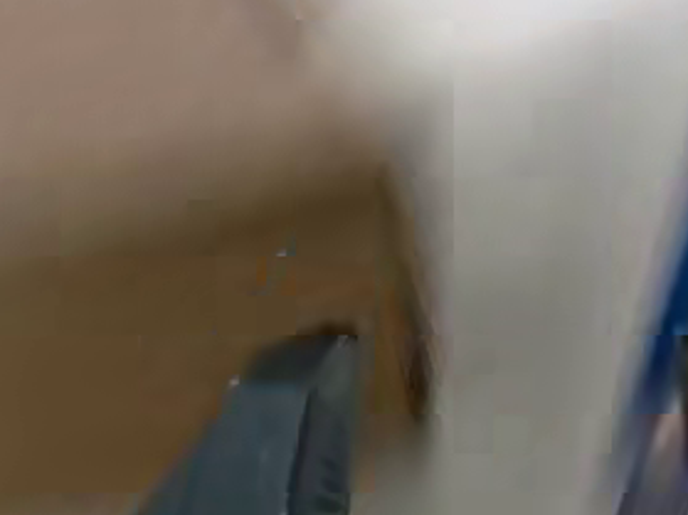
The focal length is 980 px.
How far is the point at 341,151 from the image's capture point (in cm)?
11.7

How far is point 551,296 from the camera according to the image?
15.0 centimetres

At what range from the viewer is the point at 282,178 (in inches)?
4.63

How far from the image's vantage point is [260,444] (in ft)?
0.241

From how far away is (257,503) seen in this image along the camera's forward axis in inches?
2.63
